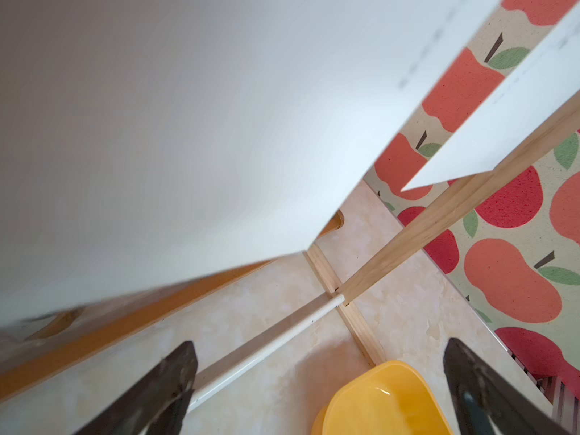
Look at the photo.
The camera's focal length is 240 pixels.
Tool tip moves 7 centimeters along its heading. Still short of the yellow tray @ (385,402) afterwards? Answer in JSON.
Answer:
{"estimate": true}
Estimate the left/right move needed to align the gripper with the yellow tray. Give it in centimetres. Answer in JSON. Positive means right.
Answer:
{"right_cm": 9.4}
